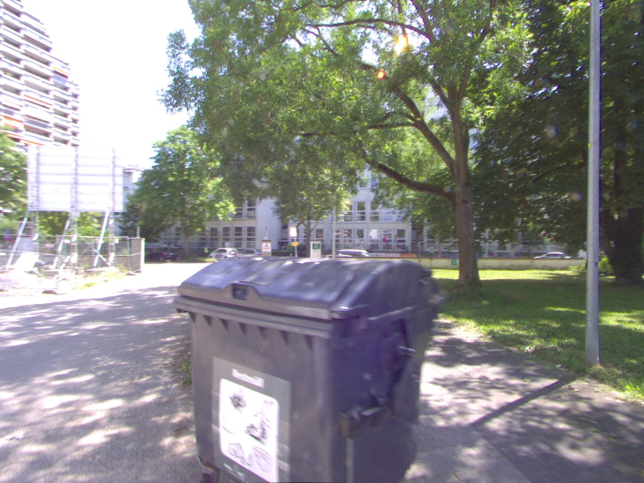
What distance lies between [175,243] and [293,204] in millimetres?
44239

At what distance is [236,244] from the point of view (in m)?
51.9

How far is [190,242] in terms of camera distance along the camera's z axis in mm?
51466

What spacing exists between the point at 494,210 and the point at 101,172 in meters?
20.2

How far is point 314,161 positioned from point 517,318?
5.67 metres

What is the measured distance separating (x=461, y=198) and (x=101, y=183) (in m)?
19.6

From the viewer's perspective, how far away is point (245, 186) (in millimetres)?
11527

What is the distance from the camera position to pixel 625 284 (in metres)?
14.3

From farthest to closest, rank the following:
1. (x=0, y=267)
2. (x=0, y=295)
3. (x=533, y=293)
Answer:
(x=0, y=267) > (x=0, y=295) > (x=533, y=293)

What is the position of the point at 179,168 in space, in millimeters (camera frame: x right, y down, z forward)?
(-14410, -7136, 39286)

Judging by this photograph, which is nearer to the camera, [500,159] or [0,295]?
[0,295]

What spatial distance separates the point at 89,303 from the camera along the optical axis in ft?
35.8

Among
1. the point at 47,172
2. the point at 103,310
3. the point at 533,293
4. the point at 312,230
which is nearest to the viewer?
the point at 103,310

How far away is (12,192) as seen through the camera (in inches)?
968

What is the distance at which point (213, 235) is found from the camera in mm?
51147

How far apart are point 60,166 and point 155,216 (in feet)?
67.0

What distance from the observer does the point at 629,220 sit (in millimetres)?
14484

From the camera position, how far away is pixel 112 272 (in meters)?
18.2

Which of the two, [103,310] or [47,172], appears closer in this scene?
[103,310]

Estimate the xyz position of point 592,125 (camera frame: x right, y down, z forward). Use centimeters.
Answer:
(298, -123, 457)

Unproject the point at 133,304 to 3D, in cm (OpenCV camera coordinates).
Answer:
(-522, 166, 1059)

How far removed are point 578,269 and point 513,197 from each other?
39.1 ft

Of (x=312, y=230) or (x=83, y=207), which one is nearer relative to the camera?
(x=83, y=207)
